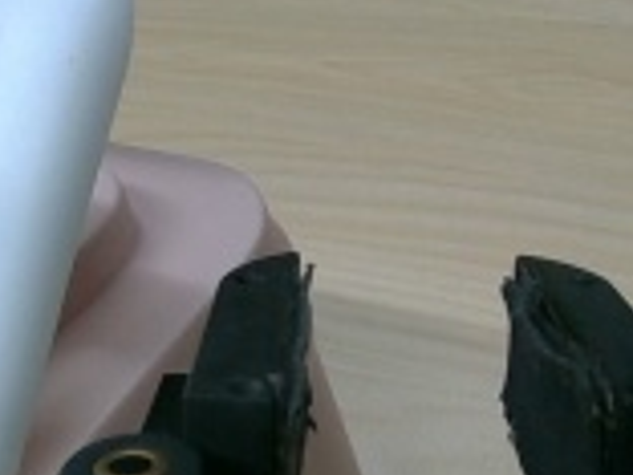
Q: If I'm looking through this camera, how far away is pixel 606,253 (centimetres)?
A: About 31.6 cm.
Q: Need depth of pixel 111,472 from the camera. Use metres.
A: About 0.070 m.
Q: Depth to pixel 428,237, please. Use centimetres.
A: About 34.1 cm.
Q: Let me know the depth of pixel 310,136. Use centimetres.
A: Pixel 310,136 sits about 40.0 cm away.
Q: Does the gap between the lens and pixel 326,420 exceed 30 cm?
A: No.
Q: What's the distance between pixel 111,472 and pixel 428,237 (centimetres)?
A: approx 27.8 cm
